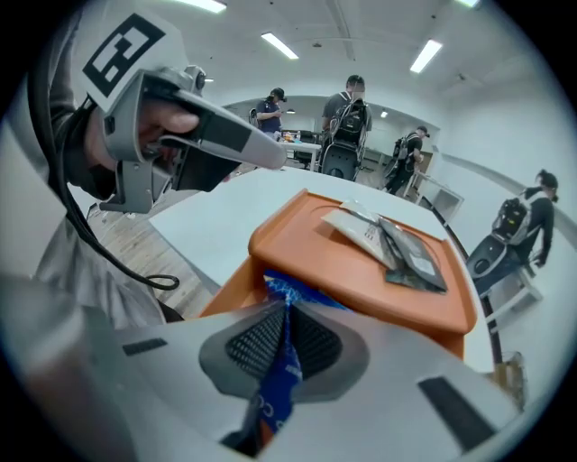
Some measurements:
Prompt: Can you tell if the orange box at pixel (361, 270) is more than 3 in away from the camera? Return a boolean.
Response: True

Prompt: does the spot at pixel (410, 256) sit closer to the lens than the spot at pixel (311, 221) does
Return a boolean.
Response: True

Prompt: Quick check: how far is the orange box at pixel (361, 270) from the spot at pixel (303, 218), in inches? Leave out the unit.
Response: 3.4

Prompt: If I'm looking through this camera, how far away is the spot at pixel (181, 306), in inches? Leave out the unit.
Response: 28.8

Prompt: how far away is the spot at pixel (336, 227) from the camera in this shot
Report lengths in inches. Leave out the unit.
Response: 5.3

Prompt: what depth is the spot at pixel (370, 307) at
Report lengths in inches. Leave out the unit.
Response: 3.5

